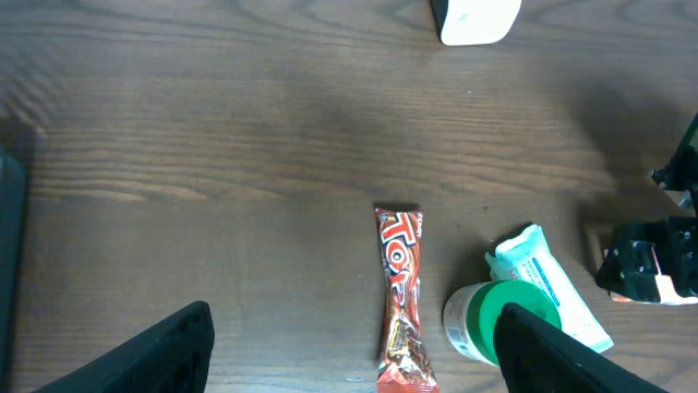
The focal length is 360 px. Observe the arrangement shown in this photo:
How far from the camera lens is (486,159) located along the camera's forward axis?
1.299ft

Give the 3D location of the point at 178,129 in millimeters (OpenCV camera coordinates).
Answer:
(-184, -72, 373)

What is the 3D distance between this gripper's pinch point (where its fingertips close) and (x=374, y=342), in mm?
253

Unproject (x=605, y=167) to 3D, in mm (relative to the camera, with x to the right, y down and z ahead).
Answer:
(295, -35, 408)

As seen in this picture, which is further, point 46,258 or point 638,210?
point 638,210

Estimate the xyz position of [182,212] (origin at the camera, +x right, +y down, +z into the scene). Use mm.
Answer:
(-166, 15, 347)

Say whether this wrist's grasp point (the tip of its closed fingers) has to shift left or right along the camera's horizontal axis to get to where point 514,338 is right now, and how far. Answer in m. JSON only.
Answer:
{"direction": "right", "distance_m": 0.040}

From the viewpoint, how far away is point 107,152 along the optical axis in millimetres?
358

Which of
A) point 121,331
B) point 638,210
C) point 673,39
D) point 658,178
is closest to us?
point 121,331

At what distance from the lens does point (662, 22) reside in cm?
48.9

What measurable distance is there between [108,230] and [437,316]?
1.068 ft

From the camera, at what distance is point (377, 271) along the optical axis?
0.347 metres

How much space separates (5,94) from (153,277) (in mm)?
258

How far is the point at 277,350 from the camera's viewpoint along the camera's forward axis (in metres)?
0.317

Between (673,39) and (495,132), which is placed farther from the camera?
(673,39)

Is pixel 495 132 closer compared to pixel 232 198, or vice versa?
pixel 232 198

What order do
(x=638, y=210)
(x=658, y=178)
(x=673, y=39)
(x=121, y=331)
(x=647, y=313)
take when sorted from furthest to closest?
1. (x=673, y=39)
2. (x=638, y=210)
3. (x=647, y=313)
4. (x=658, y=178)
5. (x=121, y=331)

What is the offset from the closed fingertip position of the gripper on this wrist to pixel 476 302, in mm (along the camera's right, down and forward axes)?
(97, 48, 177)

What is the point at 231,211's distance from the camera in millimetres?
352

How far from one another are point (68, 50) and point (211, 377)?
1.258 feet

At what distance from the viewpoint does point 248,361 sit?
0.312 meters

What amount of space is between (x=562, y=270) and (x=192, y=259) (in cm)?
35.2

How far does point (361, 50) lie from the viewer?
427 mm

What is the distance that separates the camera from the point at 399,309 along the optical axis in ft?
1.026

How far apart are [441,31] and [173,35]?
31.9cm

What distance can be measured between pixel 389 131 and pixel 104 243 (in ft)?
1.006

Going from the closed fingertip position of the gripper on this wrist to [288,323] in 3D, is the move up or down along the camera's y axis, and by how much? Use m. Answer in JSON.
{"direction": "down", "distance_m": 0.082}
